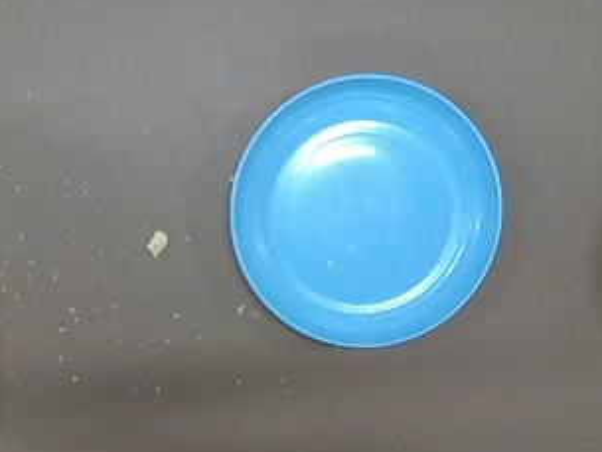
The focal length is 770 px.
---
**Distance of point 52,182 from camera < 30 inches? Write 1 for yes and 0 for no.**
1

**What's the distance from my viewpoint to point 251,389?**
23.2 inches.

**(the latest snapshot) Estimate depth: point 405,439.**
23.7 inches.

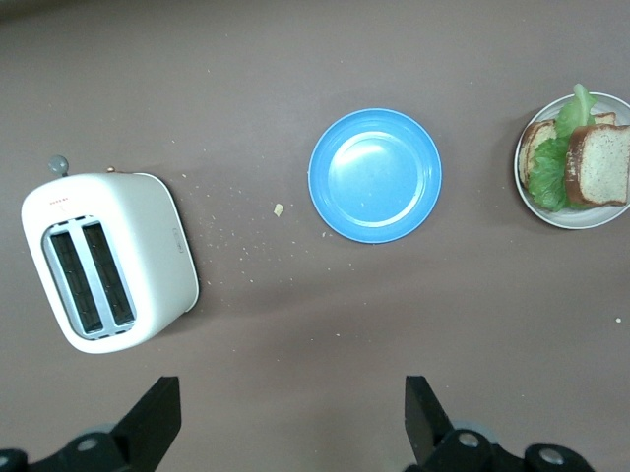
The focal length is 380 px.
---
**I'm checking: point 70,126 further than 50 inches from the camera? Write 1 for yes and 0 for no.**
0

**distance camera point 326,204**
23.1 inches.

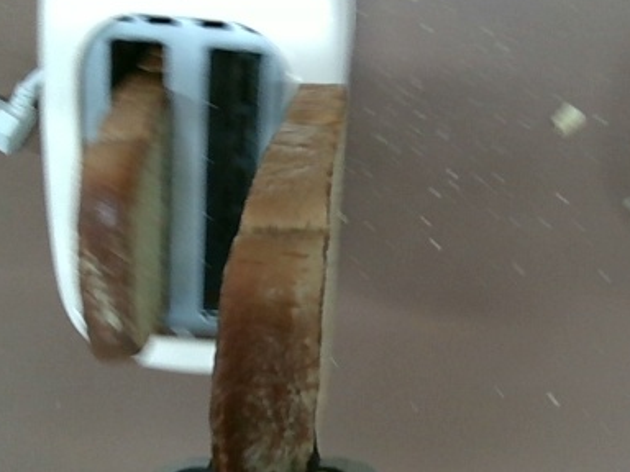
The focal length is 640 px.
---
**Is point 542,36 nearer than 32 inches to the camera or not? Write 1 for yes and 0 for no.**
1

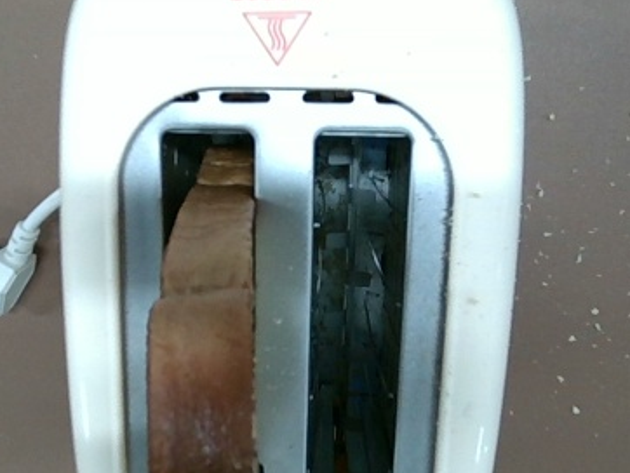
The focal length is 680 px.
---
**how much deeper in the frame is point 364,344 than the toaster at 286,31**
1.2 inches.

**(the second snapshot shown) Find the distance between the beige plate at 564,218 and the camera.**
22.8 inches.

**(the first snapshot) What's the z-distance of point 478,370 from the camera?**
23.8 inches.

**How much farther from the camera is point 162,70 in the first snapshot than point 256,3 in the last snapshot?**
16.0 inches.

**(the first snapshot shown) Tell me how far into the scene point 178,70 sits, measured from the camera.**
22.6 inches.

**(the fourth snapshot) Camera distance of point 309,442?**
7.9 inches.

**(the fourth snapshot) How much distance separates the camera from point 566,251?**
13.7 inches.

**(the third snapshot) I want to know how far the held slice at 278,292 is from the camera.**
5.2 inches.

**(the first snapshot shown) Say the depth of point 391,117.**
22.8 inches.

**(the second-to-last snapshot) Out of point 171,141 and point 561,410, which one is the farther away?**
Point 561,410.

